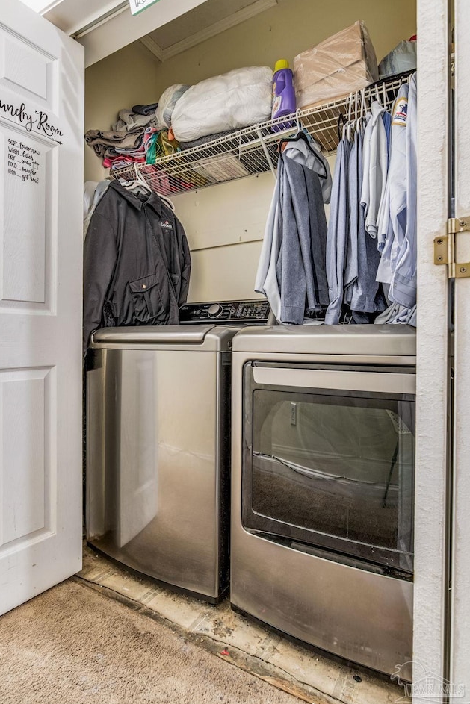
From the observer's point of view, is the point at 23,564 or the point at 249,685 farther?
the point at 23,564

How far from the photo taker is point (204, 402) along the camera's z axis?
1.22 m

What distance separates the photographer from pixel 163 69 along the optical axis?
241 cm

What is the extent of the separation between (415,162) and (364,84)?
23.1 inches

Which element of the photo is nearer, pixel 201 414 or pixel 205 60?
pixel 201 414

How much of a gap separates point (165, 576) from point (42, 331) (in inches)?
37.7

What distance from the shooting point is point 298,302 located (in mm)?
1293

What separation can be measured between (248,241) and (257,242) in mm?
52

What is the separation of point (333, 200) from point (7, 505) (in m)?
1.49

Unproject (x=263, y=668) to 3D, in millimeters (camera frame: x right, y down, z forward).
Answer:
(76, 848, 997)

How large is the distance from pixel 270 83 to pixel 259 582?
6.28 feet

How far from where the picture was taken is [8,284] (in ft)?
4.02

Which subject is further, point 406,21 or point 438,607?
point 406,21

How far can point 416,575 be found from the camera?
2.55 feet

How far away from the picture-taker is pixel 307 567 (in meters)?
1.03

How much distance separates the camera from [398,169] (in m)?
1.09

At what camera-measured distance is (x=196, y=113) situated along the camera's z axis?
171cm

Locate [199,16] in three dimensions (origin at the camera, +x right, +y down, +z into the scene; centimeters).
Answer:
(-20, -188, 211)

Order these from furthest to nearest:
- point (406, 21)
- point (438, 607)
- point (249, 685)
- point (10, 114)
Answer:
1. point (406, 21)
2. point (10, 114)
3. point (249, 685)
4. point (438, 607)

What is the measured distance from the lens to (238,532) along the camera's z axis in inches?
45.6

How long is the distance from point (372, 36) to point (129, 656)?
2624 mm

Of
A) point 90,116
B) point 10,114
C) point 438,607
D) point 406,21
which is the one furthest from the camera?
point 90,116

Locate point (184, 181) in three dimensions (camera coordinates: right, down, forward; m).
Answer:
(-0.28, -0.96, 2.10)
